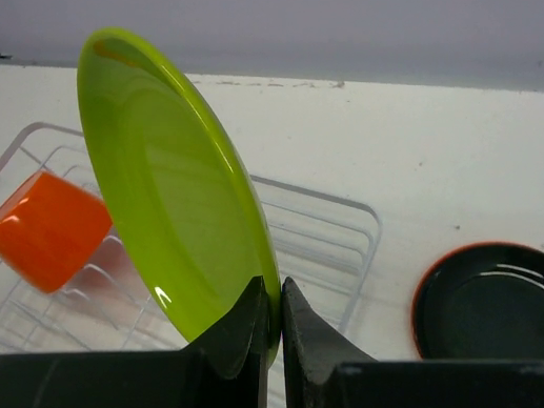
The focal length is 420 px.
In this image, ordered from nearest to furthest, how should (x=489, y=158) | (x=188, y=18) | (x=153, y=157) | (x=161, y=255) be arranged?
(x=153, y=157) → (x=161, y=255) → (x=489, y=158) → (x=188, y=18)

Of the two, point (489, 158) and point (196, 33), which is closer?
point (489, 158)

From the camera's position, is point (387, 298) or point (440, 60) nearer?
point (387, 298)

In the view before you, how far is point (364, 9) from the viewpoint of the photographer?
48.2cm

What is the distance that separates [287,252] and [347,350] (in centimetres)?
34.9

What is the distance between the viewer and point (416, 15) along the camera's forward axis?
468mm

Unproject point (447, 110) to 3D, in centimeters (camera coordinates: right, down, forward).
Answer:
(20.3, -10.7, 47.9)

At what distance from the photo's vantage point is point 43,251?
375 millimetres

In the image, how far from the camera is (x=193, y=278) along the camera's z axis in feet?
0.707

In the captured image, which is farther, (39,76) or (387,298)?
(39,76)

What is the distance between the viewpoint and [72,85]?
0.678 metres

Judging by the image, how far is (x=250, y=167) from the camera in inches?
19.79

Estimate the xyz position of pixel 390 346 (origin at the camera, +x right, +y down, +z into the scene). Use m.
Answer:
(0.106, 0.127, 0.359)

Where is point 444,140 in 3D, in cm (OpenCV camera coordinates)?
(19.2, -7.0, 45.9)

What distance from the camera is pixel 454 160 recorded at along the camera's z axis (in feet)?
1.456

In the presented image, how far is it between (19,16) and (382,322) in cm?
72.4

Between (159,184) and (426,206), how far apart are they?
303mm

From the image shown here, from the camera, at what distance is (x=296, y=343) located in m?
0.087

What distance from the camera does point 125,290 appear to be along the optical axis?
452mm

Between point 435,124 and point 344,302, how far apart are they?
234mm

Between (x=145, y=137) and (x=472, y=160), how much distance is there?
36.4 cm

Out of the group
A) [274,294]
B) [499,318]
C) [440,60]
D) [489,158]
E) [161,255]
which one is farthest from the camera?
[440,60]

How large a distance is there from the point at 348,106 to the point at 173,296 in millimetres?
373
